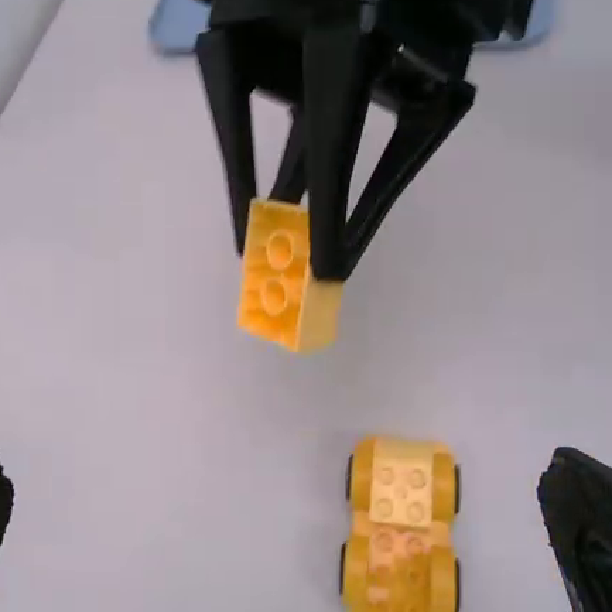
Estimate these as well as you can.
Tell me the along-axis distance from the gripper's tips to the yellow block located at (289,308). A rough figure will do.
0.09 meters more.

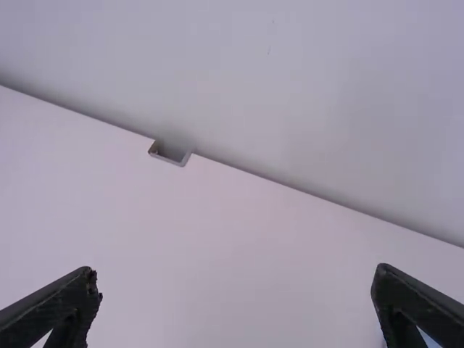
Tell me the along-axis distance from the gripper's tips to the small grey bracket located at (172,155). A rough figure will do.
0.39 meters more.

